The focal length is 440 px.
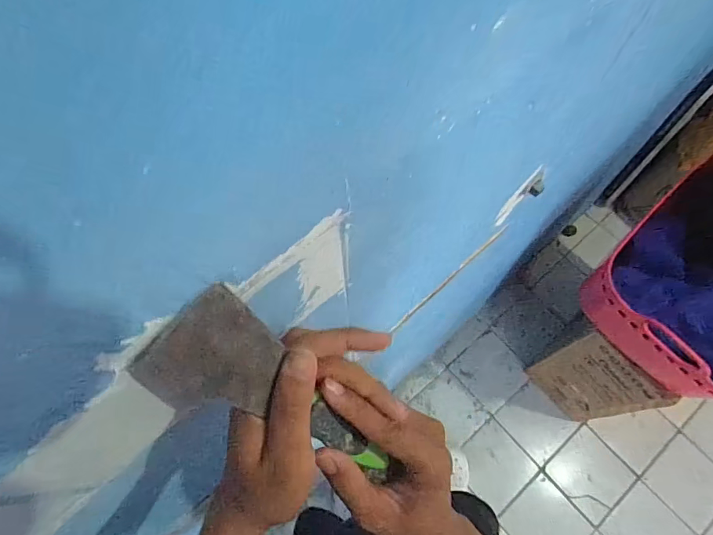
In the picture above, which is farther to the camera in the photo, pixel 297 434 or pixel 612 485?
pixel 612 485

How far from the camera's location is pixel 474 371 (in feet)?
4.685

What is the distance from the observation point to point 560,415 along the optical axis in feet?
4.497

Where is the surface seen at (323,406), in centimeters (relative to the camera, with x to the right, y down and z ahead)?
(-1.9, 7.9, 25.0)

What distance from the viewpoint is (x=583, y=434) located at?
1.343m

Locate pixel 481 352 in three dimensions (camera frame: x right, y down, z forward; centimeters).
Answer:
(40.6, 27.7, 143.7)

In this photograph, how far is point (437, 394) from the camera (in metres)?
1.411

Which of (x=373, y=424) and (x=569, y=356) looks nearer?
(x=373, y=424)

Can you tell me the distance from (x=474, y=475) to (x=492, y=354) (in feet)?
1.218

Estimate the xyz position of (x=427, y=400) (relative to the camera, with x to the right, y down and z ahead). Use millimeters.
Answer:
(228, 425, 1410)

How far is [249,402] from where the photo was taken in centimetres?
22.8

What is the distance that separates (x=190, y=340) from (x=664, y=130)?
5.005 ft

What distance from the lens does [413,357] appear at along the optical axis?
1404 millimetres

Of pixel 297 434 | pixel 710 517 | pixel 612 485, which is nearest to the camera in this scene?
pixel 297 434

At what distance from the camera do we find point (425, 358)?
1.417 meters

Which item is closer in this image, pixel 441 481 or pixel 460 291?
pixel 441 481

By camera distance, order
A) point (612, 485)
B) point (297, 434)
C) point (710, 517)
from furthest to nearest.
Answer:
point (710, 517)
point (612, 485)
point (297, 434)

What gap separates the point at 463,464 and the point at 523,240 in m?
0.694

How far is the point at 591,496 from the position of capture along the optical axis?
1318 millimetres

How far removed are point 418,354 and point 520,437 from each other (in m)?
0.405

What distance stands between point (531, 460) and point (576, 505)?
189 mm

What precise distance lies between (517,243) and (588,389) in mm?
441

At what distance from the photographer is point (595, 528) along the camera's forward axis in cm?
127.5
